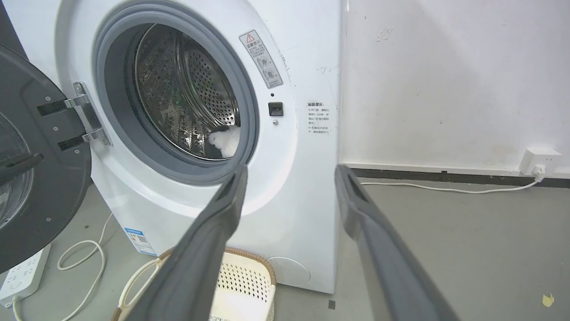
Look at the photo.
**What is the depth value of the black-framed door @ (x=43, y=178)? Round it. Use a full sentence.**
The z-distance from the camera to the black-framed door @ (x=43, y=178) is 40cm.

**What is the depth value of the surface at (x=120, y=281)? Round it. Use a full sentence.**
The z-distance from the camera to the surface at (x=120, y=281) is 63cm.

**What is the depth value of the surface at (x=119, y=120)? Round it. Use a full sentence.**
The z-distance from the camera to the surface at (x=119, y=120) is 45cm.

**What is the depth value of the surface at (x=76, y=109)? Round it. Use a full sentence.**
The z-distance from the camera to the surface at (x=76, y=109) is 44cm.

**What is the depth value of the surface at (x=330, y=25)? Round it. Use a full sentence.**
The z-distance from the camera to the surface at (x=330, y=25) is 25cm.

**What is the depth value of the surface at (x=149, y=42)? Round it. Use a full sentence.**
The z-distance from the camera to the surface at (x=149, y=42) is 46cm.

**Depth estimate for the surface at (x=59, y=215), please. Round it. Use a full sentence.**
The surface at (x=59, y=215) lies at roughly 44cm from the camera.

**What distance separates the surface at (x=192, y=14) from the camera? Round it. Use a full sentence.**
From the look of it, the surface at (x=192, y=14) is 30cm from the camera.

